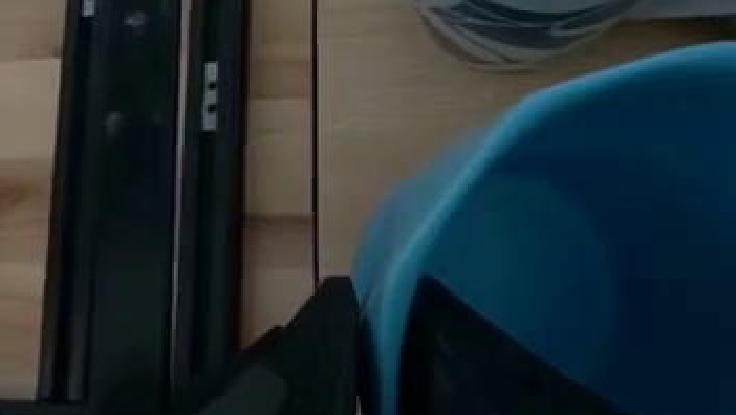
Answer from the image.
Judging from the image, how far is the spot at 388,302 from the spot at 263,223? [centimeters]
Roughly 18.5 cm.
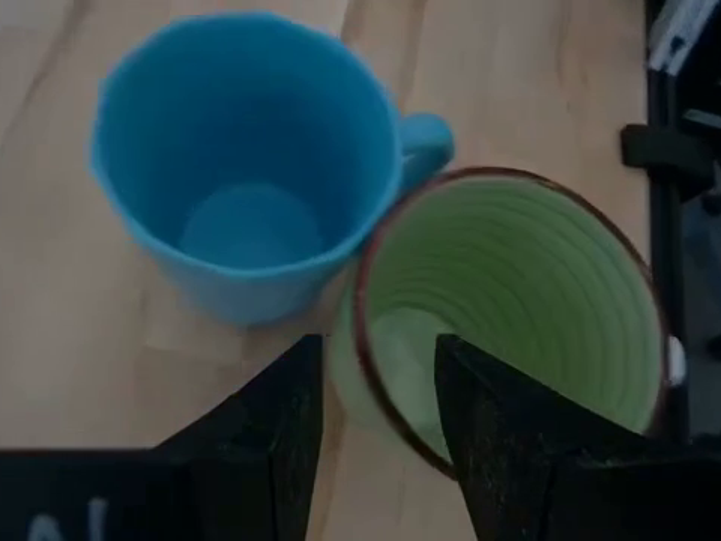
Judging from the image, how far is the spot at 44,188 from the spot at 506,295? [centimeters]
Roughly 20.6 cm.
